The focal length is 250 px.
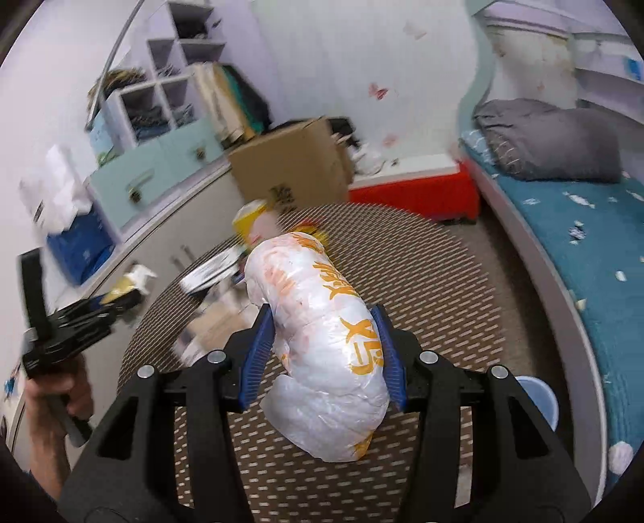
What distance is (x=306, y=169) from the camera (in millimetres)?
1059

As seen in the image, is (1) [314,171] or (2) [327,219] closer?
(2) [327,219]

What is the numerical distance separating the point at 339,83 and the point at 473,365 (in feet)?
5.472

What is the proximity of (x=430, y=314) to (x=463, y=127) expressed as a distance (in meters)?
1.601

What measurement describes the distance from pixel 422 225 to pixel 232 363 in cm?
34.6

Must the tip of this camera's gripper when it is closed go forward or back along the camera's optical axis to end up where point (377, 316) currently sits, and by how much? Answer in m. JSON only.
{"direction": "back", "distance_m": 0.021}

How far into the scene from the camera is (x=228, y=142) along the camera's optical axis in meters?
1.209

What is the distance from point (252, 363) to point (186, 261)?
921mm

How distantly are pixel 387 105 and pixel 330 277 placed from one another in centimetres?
163.0

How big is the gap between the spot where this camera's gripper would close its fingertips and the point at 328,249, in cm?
25.6

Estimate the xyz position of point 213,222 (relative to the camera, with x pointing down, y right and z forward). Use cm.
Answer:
(-11.1, -48.3, 101.6)

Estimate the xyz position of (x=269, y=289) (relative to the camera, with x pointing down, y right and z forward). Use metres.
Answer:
(0.021, -0.027, 0.121)

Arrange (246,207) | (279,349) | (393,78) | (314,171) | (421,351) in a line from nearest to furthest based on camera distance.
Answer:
(421,351)
(279,349)
(246,207)
(314,171)
(393,78)

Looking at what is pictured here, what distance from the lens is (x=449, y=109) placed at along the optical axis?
128.4 cm

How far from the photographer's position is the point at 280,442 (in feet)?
0.530

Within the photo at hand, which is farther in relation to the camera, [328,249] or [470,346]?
[328,249]

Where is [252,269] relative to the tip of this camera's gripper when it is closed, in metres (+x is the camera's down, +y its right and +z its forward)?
(-0.025, -0.041, 0.004)

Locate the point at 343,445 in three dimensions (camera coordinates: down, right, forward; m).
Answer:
(0.087, 0.009, 0.084)

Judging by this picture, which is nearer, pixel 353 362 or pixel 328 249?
pixel 353 362

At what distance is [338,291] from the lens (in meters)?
0.113

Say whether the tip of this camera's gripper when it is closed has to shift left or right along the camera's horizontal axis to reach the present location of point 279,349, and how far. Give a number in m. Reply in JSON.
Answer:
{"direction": "left", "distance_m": 0.023}

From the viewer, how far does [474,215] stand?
52.37 inches

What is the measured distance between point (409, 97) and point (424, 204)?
0.710 m

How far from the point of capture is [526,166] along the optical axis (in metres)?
0.782

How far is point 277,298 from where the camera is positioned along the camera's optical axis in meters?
0.115

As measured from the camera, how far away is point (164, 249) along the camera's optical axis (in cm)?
76.2

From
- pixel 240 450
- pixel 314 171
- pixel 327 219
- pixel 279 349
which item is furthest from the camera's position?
pixel 314 171
